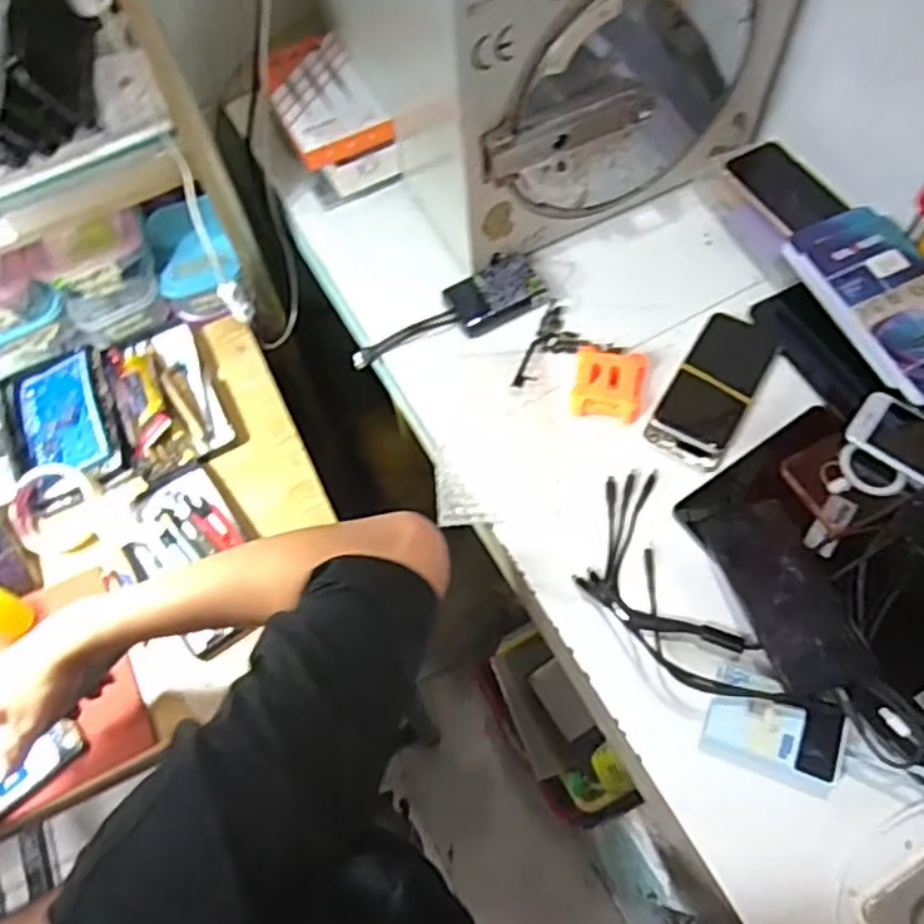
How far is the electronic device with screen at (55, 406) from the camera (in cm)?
86.2
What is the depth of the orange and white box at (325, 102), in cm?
86.1
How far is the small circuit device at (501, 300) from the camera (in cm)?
81.0
